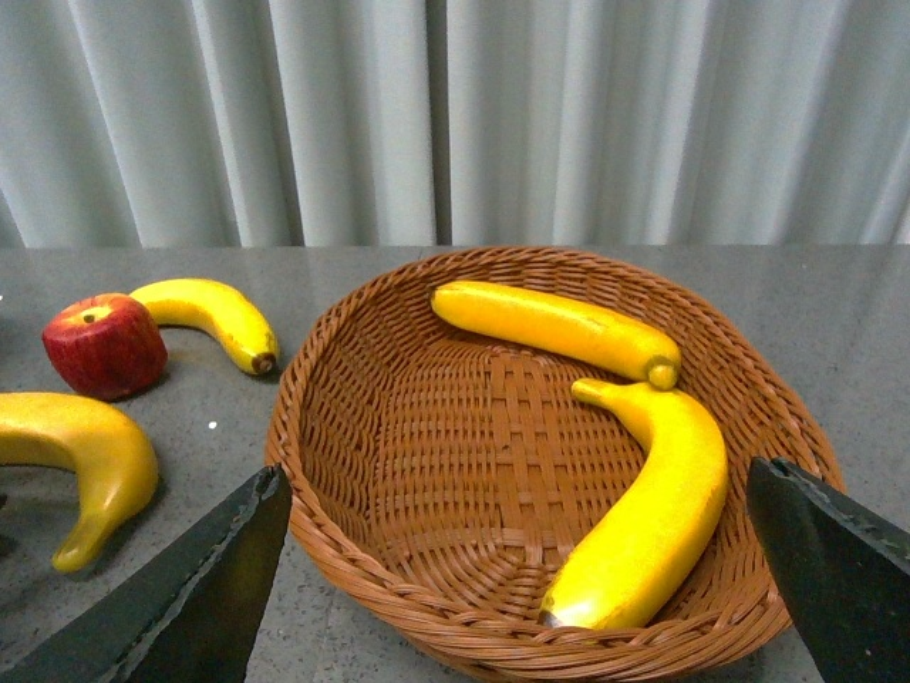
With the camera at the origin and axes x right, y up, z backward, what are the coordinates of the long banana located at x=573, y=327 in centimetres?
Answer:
(7.9, 1.4, -38.2)
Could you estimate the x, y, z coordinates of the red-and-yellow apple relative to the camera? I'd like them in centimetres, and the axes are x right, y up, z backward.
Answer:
(-23.1, -0.1, -37.1)
